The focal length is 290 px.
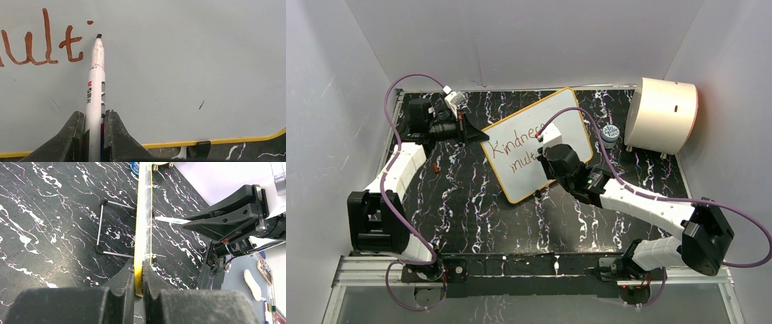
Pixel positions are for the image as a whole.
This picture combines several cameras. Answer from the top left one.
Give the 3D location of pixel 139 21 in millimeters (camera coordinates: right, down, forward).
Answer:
(-3, -40, 194)

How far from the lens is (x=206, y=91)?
0.250 metres

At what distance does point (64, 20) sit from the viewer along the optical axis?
0.600 feet

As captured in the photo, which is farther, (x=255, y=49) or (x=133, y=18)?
(x=255, y=49)

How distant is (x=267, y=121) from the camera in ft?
0.956

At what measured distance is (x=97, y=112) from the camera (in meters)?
0.138

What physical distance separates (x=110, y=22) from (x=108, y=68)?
0.039m

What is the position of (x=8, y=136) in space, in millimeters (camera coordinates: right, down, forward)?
(-118, 49, 240)

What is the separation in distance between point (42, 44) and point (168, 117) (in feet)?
0.426

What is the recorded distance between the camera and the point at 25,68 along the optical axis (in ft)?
0.659

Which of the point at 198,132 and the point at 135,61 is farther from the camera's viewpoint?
the point at 198,132

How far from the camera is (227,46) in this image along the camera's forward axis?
0.222m

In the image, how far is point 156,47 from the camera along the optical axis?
0.692 ft

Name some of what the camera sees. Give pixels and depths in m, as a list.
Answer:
- white marker [96,77]: 0.155 m

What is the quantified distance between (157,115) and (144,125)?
0.017m

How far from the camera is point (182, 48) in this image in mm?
215

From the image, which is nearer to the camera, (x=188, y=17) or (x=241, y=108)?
(x=188, y=17)

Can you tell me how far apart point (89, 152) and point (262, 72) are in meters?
0.180
